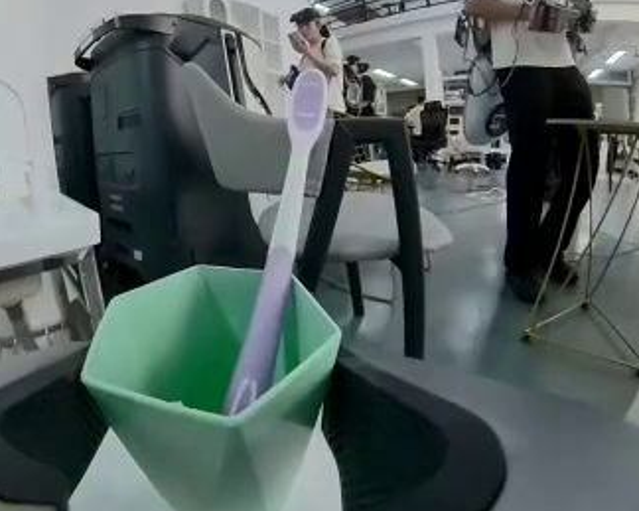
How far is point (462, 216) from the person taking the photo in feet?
7.867

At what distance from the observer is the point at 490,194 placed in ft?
10.262

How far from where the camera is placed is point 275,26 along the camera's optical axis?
2.430 meters

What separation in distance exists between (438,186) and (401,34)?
328.4 cm

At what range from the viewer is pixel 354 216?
23.02 inches

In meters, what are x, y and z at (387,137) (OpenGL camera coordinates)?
(0.108, 0.171, -0.440)

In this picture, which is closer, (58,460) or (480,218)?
(58,460)

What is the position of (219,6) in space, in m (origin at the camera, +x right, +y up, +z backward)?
(-0.676, 2.029, -1.831)

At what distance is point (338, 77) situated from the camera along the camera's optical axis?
1932 millimetres

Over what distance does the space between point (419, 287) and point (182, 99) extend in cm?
78.4

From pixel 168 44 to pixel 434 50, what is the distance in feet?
18.039

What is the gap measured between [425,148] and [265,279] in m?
5.663

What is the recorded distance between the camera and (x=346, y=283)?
1.361 meters

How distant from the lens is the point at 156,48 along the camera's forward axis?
2.108 ft

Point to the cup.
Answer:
[215, 415]

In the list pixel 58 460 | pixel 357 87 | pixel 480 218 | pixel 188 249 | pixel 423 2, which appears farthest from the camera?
pixel 423 2

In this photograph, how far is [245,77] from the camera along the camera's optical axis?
37.12 inches

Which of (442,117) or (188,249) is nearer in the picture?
(188,249)
